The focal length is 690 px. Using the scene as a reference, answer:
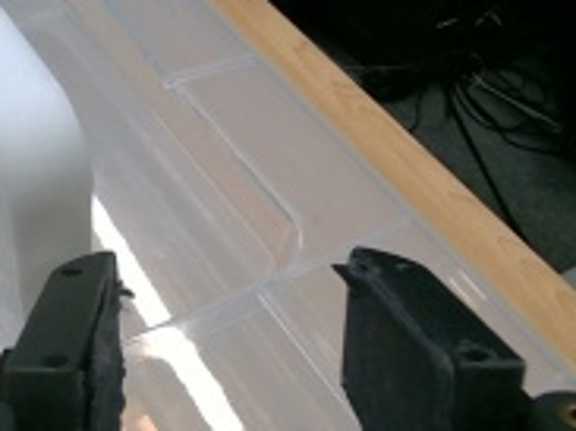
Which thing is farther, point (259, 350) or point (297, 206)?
point (297, 206)

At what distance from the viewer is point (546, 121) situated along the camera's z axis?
1.855 meters

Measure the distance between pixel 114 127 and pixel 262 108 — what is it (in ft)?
0.354

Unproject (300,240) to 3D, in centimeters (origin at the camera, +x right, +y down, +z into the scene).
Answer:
(0.6, 1.5, 40.0)

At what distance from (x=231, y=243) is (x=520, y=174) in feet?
4.756

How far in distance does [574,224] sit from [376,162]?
1.295 metres

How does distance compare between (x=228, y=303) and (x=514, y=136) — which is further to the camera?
(x=514, y=136)

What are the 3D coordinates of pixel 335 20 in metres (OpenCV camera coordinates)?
(0.105, -0.473, 1.731)

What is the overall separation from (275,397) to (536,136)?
1.656 meters

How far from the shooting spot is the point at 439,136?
171.3cm

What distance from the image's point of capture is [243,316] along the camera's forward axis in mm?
350

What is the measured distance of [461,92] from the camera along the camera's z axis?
1.862 m

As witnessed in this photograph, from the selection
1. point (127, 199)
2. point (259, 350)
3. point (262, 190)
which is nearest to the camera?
point (259, 350)

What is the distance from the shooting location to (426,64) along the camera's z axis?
172.1 centimetres

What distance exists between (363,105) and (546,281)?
0.571 feet

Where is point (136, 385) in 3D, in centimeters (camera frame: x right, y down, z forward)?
(-6.9, 7.8, 30.3)

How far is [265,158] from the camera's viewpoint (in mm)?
439

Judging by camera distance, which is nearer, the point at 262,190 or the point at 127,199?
the point at 127,199

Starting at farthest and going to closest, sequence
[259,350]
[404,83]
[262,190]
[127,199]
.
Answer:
[404,83] → [262,190] → [127,199] → [259,350]

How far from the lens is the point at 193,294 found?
34.8cm

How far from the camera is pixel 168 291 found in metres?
0.344

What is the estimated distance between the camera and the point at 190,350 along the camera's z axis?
32.5 centimetres
